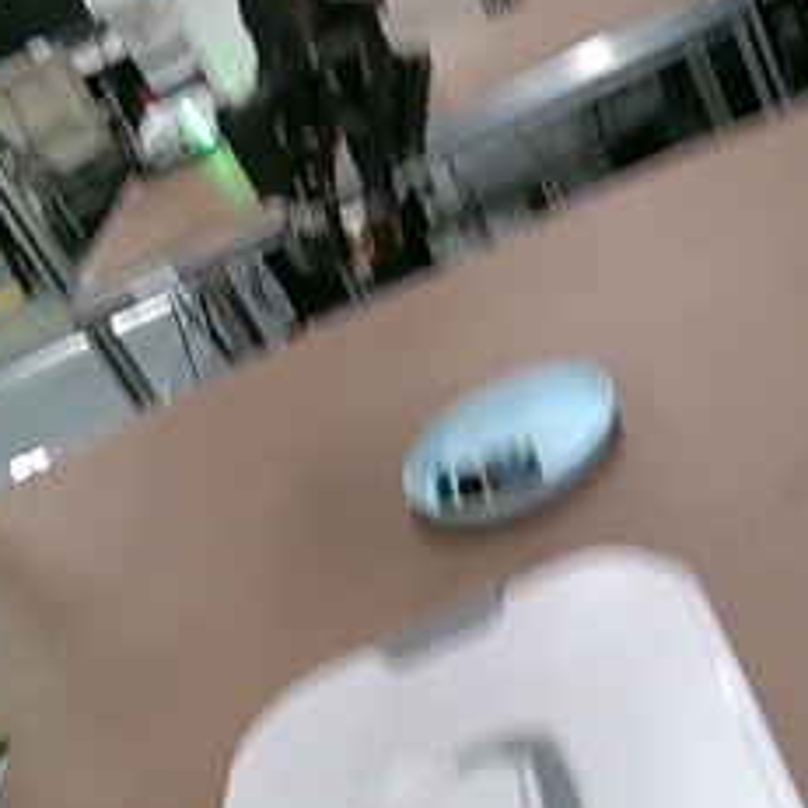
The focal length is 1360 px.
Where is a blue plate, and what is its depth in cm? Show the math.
Location: (522, 435)
Edges: (410, 497), (614, 395)
Span in pixels = √((614 - 410)² + (497 - 395)²) = 228 px
True span ≈ 17.9 cm
Depth = focal length × true span / span in pixels = 1360 × 17.9 / 228 = 106.8 cm
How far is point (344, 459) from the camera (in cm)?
122.5
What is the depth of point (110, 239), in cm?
240.6
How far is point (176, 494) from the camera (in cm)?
132.9
